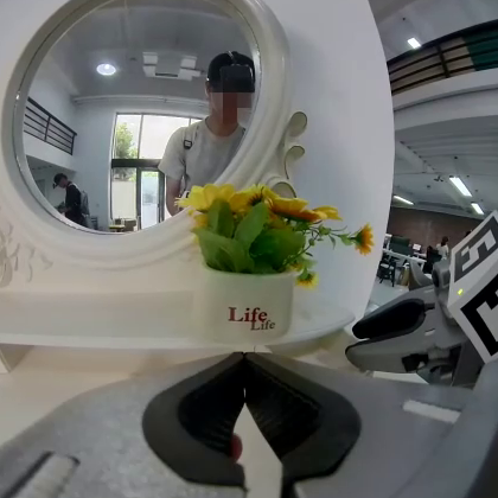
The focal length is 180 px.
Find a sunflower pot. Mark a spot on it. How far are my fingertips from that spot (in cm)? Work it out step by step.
Where the fingertips would meet: pixel (253, 350), depth ≈ 11.0 cm
Sunflower pot: pixel (236, 307), depth ≈ 17.4 cm
Forward = object depth − fingertip depth = 17.4 − 11.0 = 6.4 cm
Right of the fingertips ≈ -1.3 cm
Down from the fingertips ≈ -1.4 cm
Distance = √(forward² + right² + down²) = √(6.4² + (-1.3)² + (-1.4)²) = 6.7 cm
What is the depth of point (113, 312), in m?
0.217
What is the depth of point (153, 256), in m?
0.248
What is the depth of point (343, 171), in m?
0.321
